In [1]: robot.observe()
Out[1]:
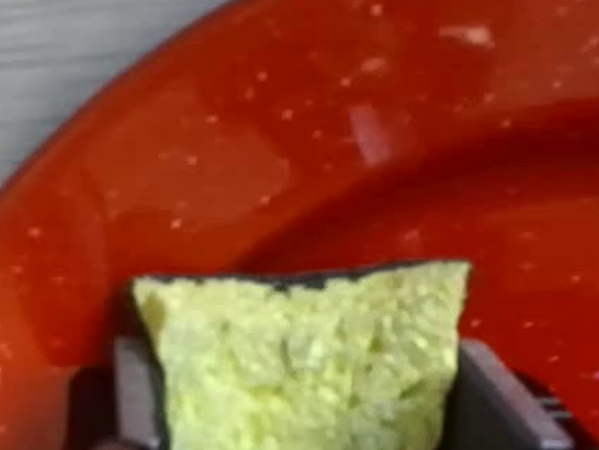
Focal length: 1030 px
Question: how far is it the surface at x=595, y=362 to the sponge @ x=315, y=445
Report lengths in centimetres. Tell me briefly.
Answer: 5.5 cm or so.

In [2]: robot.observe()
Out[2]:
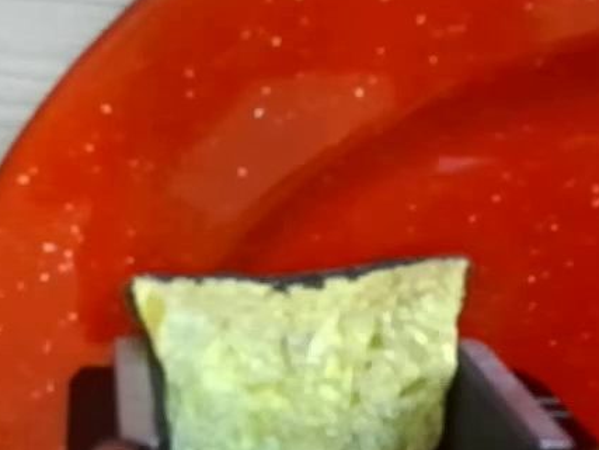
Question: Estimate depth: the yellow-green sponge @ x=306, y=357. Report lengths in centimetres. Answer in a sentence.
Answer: The depth is 15.6 cm.

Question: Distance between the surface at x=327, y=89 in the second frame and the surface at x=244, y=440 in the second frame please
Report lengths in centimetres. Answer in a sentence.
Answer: They're about 5.3 cm apart.

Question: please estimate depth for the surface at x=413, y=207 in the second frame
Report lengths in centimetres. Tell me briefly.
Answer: About 16.4 cm.

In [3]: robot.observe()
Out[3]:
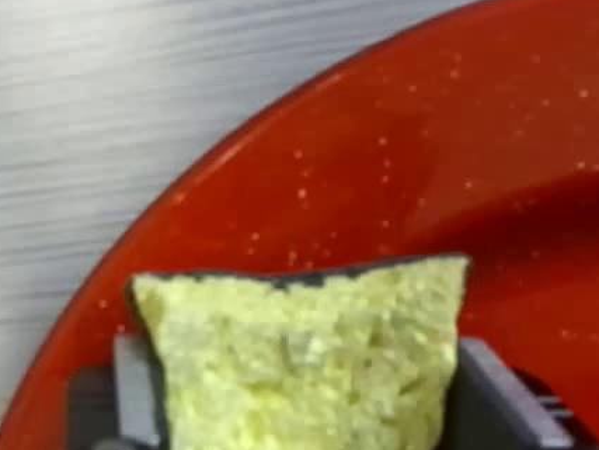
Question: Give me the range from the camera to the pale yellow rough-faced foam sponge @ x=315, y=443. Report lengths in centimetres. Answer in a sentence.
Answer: I'd say 15.5 cm.

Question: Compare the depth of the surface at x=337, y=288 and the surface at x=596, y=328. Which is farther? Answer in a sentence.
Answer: The surface at x=596, y=328 is further.

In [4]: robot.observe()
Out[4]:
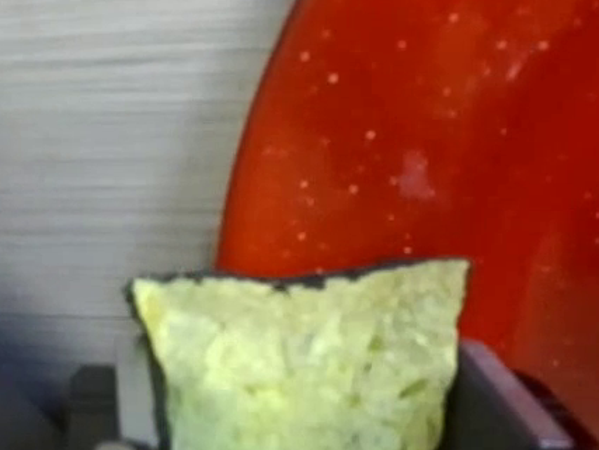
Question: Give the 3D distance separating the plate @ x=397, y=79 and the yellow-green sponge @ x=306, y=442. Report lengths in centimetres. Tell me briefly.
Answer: About 5.5 cm.

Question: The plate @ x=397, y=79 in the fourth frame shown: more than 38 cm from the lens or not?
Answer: no

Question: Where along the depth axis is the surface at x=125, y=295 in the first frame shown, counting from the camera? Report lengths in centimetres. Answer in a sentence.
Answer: It's roughly 16.1 cm from the lens.

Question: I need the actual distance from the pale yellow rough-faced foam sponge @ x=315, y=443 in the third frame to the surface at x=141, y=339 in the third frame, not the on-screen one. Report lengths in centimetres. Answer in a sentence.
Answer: The distance is about 3.2 cm.

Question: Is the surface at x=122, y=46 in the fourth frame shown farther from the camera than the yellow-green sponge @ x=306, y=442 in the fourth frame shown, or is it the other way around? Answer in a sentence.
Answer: The surface at x=122, y=46 in the fourth frame shown is further away.

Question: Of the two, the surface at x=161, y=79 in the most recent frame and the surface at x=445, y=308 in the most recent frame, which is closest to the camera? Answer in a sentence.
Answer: The surface at x=445, y=308 in the most recent frame sits closer.

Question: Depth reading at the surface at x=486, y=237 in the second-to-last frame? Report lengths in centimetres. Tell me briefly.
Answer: 17.6 cm, roughly.

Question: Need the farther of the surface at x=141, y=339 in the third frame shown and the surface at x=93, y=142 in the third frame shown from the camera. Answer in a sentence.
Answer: It would be the surface at x=93, y=142 in the third frame shown.

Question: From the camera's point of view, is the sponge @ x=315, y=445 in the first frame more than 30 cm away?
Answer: no

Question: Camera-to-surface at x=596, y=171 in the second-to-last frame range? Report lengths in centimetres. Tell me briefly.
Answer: About 17.2 cm.

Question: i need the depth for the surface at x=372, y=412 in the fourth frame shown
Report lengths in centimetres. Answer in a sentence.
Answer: I'd estimate 15.5 cm.

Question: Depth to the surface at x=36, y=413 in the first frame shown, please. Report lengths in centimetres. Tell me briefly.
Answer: 16.5 cm or so.

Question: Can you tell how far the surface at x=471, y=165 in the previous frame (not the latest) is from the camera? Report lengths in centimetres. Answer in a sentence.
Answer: The camera is 16.9 cm from the surface at x=471, y=165 in the previous frame (not the latest).

